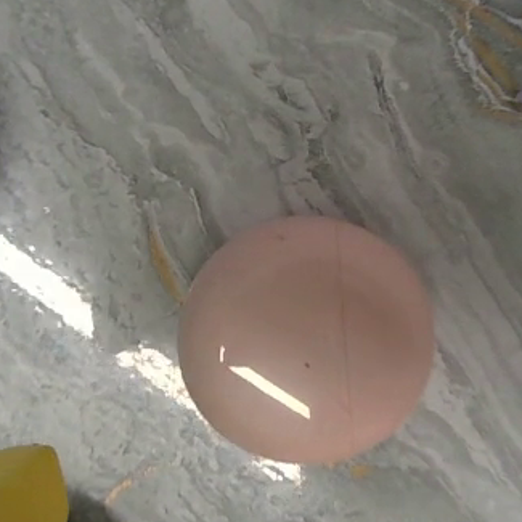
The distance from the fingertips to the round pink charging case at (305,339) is 2.5 cm.
